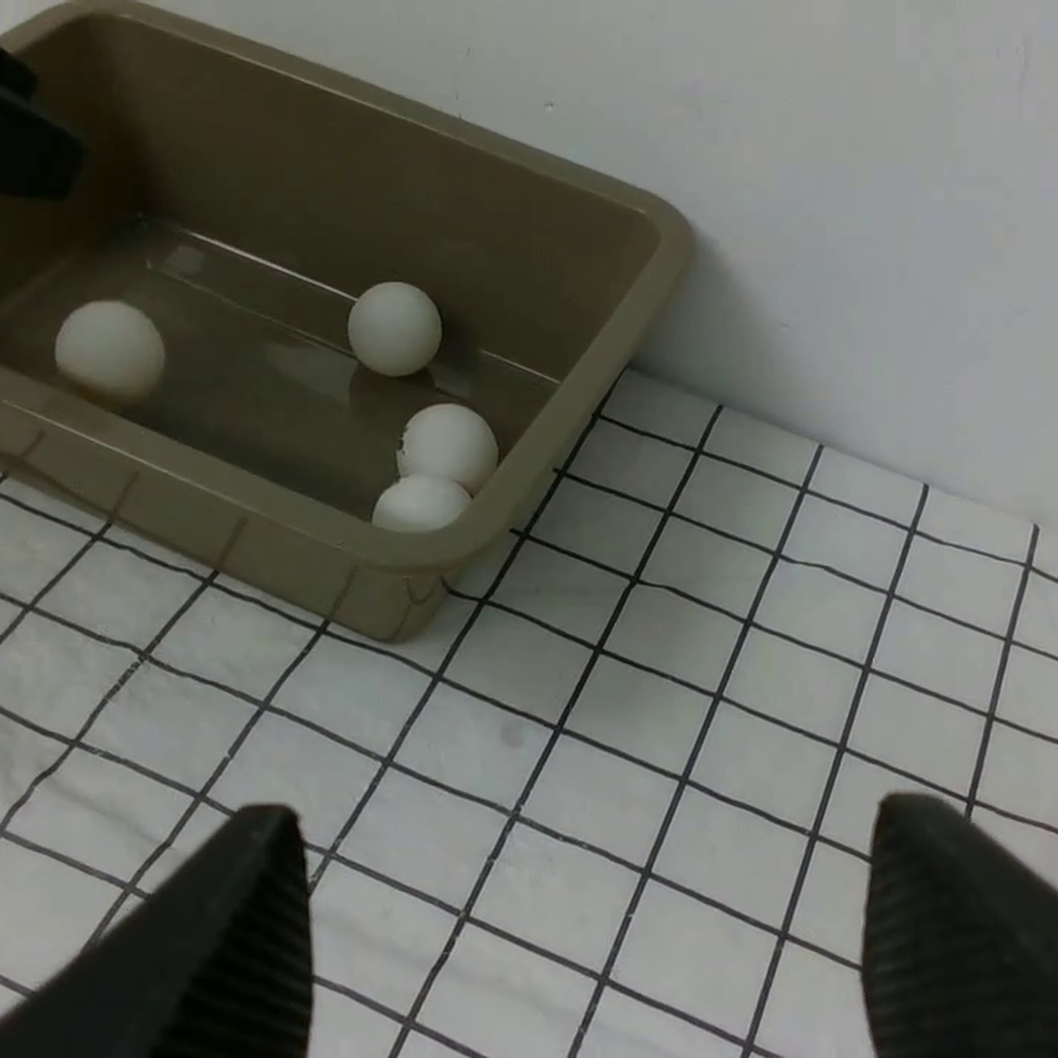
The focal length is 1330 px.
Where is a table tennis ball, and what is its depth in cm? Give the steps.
Position in the image: (393, 313)
Endpoints: (348, 329), (441, 329)
Size in the image = 441 - 348 = 93 px
Actual size ~ 3.9 cm
Depth = focal length * actual size / size in the image = 1330 * 3.9 / 93 = 55.8 cm
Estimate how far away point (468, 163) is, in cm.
55.1
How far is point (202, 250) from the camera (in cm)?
62.4
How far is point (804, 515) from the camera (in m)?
0.561
